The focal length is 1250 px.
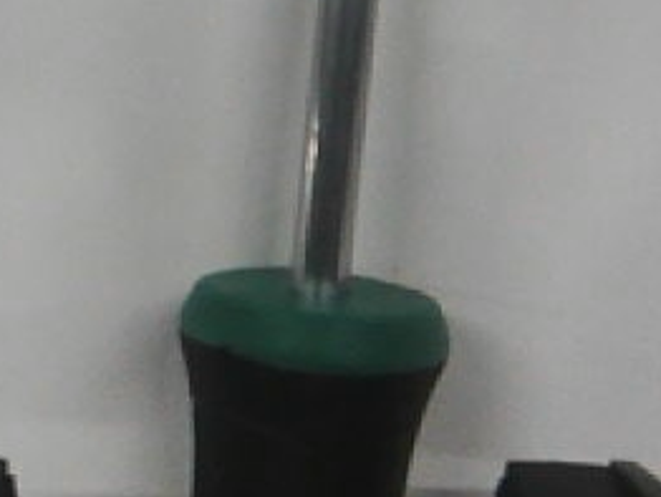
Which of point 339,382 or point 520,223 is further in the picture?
point 520,223

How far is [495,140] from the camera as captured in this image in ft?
0.479

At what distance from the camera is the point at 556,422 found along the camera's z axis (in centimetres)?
15.2

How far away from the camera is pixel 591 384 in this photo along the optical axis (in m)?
0.151

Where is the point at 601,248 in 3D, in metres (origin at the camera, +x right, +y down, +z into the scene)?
(0.032, 0.000, 0.148)

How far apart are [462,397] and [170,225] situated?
1.60 inches

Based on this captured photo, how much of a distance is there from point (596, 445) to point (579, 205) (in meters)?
0.029

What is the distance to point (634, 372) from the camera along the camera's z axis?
15.1 cm

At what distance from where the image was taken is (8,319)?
0.148 meters

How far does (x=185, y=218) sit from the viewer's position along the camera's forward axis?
146 millimetres

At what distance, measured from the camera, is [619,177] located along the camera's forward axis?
14.7cm

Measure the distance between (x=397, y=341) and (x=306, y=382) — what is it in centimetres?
1.0

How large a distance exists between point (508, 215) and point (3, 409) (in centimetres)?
6.5

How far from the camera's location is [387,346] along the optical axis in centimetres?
12.8

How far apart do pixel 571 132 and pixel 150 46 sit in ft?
0.163

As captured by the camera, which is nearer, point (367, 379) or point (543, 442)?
point (367, 379)

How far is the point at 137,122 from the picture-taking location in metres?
0.144

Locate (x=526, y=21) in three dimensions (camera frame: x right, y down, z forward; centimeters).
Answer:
(2.2, -2.6, 14.4)

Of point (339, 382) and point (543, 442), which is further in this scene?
point (543, 442)

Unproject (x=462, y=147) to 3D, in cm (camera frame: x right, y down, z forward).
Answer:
(1.5, -1.2, 14.6)

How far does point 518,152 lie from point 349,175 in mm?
21
